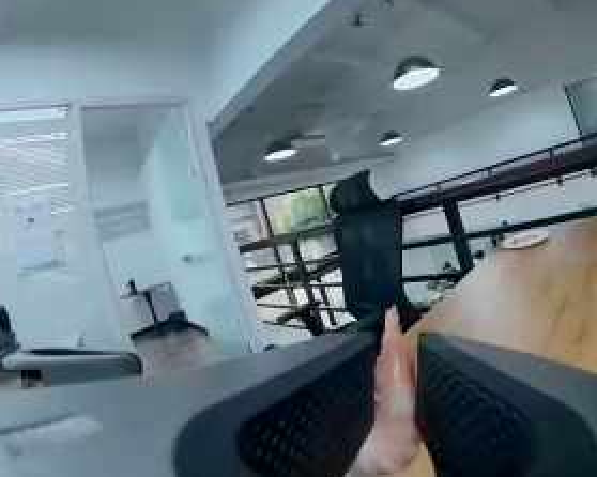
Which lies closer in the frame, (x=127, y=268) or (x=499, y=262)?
(x=499, y=262)

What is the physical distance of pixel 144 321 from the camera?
5.323 meters

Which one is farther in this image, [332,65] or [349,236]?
[332,65]

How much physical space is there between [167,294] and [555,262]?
5.636 m

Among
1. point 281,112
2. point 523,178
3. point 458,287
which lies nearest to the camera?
point 458,287

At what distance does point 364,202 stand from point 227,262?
1764 mm

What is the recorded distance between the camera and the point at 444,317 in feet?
2.149

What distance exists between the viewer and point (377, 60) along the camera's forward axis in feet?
16.413

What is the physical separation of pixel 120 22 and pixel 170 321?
13.860 ft

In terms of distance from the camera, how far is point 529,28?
4.149 meters

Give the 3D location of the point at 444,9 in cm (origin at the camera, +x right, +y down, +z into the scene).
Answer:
(202.1, -344.2, 371.7)

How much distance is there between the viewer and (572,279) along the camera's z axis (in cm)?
51.9

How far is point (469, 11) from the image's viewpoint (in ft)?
12.370

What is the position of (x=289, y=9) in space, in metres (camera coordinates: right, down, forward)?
(-0.132, -1.425, 1.771)

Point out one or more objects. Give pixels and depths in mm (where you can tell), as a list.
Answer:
- plate [518, 238]: 894 mm
- pale pink shrimp [396, 407]

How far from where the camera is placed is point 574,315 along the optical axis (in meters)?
0.415

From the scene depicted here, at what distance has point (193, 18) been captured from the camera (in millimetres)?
2900

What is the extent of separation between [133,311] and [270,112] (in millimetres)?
4293
